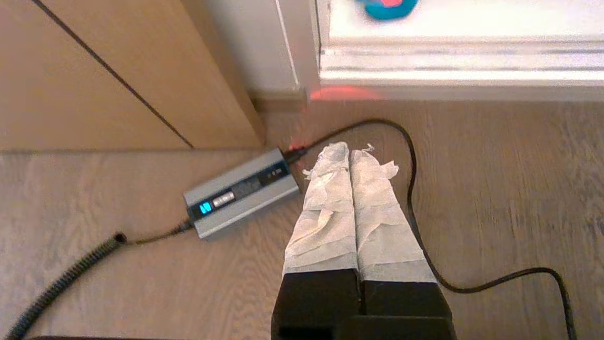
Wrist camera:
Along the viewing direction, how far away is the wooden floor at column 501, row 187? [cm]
66.0

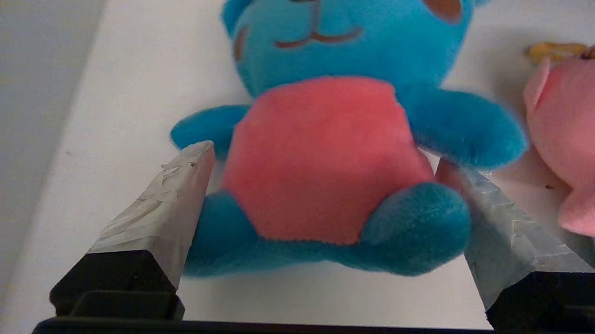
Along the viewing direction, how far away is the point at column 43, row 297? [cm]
14.3

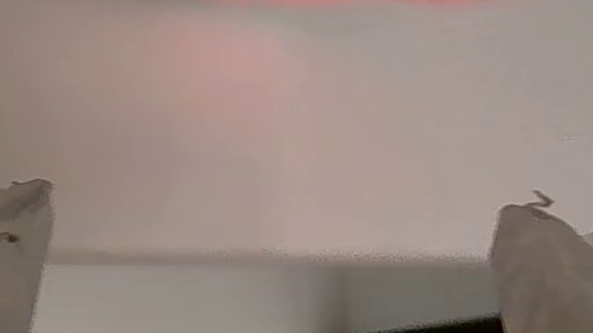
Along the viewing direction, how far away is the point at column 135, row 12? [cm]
23.7

